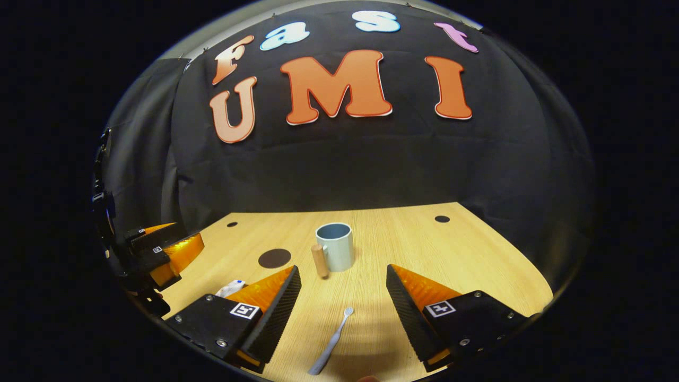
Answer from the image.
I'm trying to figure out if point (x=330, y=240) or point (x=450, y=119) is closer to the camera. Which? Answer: Point (x=330, y=240)
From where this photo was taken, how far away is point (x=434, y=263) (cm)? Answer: 30.9 centimeters
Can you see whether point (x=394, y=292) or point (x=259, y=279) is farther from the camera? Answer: Point (x=259, y=279)
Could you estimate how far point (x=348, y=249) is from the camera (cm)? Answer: 33.2 centimeters
